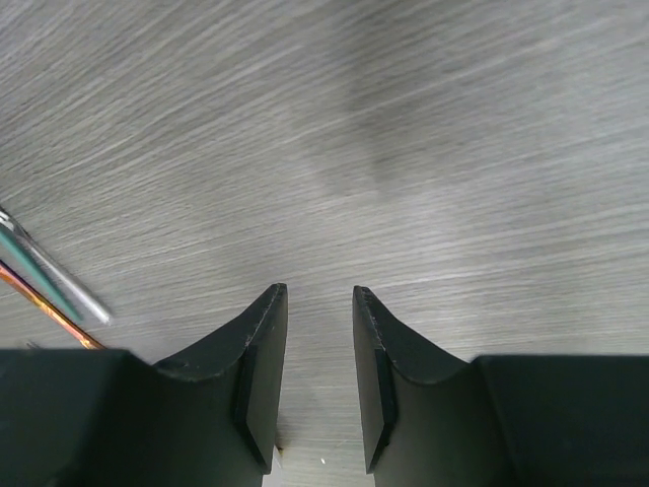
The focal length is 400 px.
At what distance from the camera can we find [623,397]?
0.032 meters

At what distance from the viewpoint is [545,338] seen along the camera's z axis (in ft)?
0.668

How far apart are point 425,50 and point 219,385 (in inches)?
5.23

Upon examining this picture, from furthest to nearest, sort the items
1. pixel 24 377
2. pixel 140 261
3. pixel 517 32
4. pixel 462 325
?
pixel 140 261, pixel 462 325, pixel 517 32, pixel 24 377

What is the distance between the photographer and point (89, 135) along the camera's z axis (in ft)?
0.677

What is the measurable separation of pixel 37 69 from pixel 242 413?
0.209 m

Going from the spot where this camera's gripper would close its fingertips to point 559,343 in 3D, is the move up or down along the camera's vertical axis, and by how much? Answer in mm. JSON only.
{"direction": "down", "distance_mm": 34}

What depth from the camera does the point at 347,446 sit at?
12.86 inches

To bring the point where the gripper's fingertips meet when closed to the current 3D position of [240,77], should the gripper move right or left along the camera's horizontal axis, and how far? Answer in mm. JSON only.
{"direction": "left", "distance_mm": 33}

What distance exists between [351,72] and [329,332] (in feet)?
0.505

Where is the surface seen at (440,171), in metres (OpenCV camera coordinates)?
(0.048, -0.030, 0.166)

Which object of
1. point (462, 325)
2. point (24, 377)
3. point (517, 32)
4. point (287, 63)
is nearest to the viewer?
point (24, 377)

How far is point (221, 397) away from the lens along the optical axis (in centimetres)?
5.5

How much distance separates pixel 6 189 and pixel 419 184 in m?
0.258

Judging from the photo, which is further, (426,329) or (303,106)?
(426,329)

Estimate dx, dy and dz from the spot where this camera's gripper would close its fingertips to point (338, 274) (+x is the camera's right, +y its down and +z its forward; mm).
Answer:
(9, -1, 67)

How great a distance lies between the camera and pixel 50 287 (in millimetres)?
309

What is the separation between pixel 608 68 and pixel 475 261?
91 mm

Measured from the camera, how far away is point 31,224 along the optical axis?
0.267m

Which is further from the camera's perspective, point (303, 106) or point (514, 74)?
point (303, 106)

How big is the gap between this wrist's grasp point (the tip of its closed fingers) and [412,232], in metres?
0.062

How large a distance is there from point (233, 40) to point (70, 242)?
0.193 meters

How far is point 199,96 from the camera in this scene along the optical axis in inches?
6.93

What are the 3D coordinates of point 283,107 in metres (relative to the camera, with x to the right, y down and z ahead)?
(-0.018, -0.058, 0.168)

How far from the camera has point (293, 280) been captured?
0.228 m

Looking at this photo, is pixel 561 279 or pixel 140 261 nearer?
pixel 561 279

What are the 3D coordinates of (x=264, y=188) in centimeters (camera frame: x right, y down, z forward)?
(-3.0, -2.7, 19.6)
